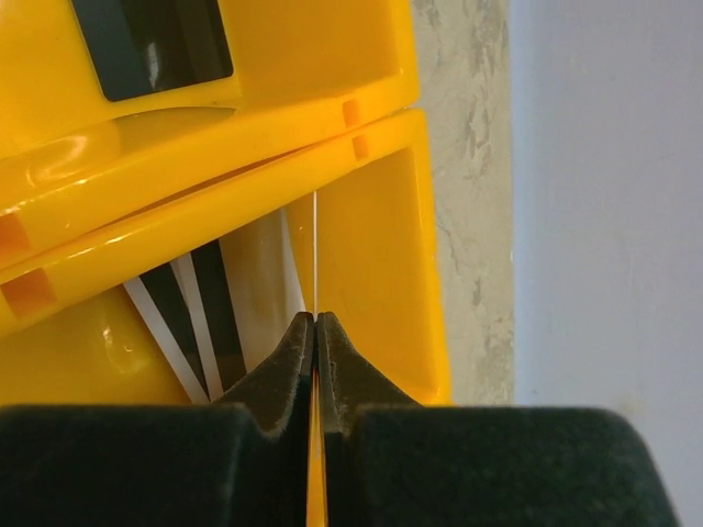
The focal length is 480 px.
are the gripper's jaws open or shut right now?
the gripper looks closed, with its tips together.
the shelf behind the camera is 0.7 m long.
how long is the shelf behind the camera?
0.7 m
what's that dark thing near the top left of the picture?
it's a flat, shiny black piece with rounded corners.
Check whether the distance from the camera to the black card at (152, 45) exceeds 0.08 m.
Yes
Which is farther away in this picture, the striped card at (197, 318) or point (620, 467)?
striped card at (197, 318)
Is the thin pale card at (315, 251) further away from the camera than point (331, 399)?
Yes
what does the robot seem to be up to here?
sorting flat cards into bins
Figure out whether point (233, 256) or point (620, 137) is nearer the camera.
point (233, 256)
